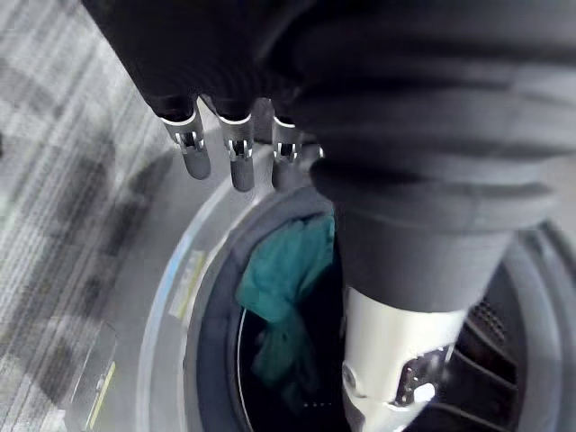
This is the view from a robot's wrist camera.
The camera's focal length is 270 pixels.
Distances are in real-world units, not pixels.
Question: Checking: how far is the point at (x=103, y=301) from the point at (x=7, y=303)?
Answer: About 12.5 centimeters, straight-line.

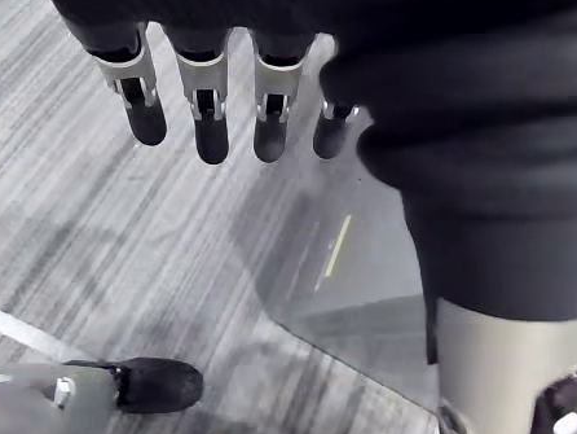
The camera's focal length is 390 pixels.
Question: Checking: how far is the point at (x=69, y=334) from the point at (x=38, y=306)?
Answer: About 5.4 centimeters, straight-line.

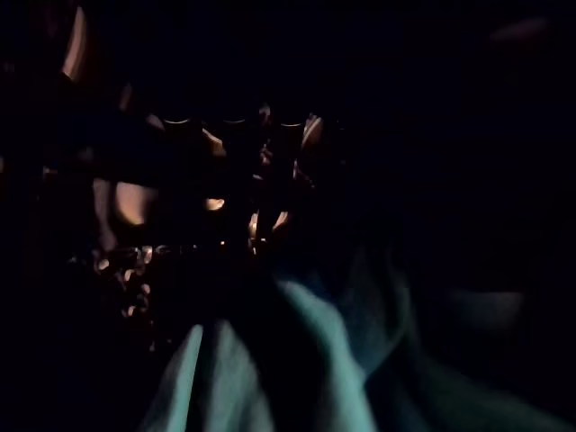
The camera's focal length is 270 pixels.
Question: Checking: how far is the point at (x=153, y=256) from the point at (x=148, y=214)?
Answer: About 1.3 centimeters, straight-line.

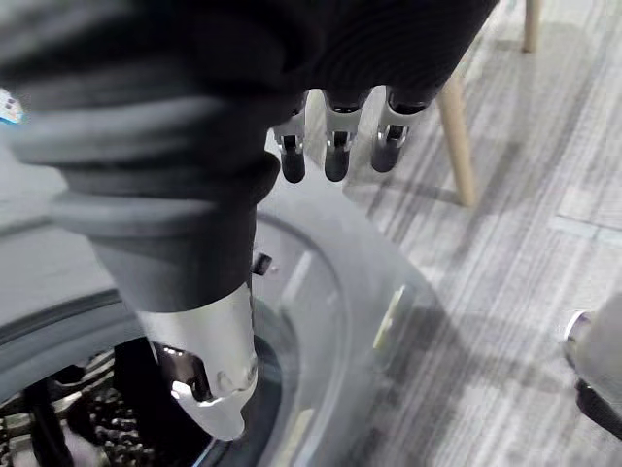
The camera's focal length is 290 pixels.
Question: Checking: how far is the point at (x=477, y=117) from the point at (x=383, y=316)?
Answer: About 45.2 centimeters, straight-line.

